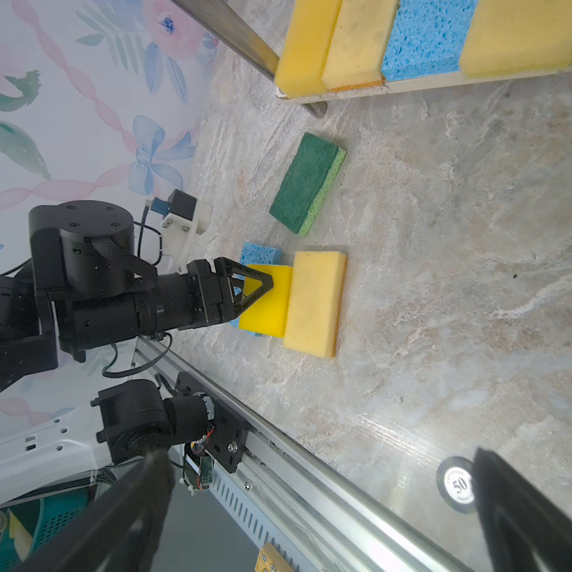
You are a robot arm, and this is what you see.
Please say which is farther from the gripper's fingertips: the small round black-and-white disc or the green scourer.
green scourer

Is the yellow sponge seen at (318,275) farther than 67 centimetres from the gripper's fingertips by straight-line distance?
No.

